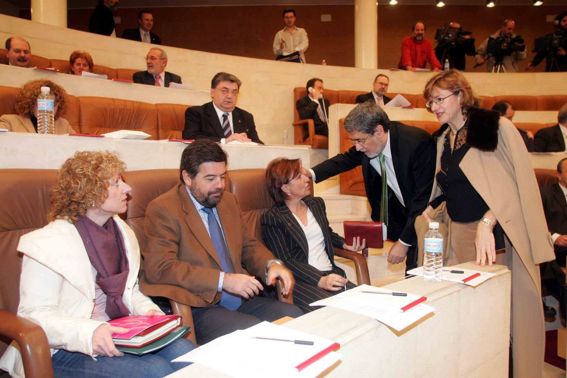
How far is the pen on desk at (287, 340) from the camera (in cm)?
92.8
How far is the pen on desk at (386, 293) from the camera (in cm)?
128.2
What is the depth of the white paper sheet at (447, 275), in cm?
150.3
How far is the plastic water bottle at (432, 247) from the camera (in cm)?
153.1
